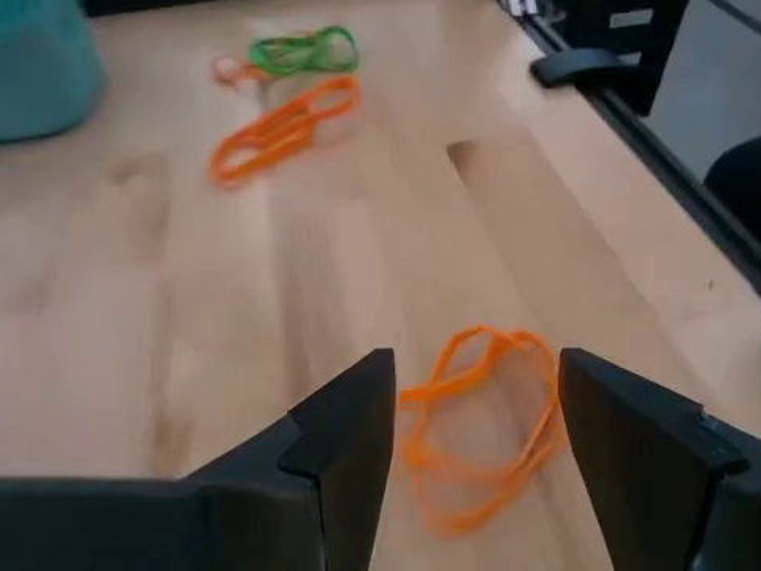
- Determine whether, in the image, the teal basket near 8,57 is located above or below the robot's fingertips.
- Above
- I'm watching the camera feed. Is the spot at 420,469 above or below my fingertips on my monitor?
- Below
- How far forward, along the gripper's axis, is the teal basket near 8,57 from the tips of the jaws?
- About 6.9 in
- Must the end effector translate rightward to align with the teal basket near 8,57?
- No
